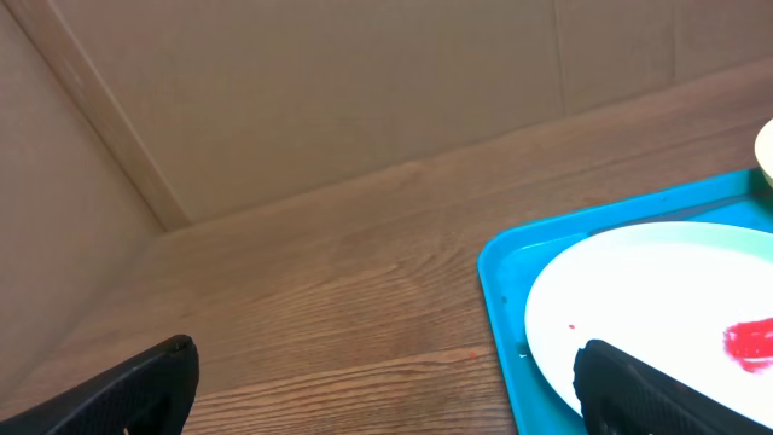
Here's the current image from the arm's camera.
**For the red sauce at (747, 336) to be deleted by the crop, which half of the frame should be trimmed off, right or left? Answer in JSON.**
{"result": "right"}

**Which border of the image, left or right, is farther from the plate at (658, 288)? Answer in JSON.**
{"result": "left"}

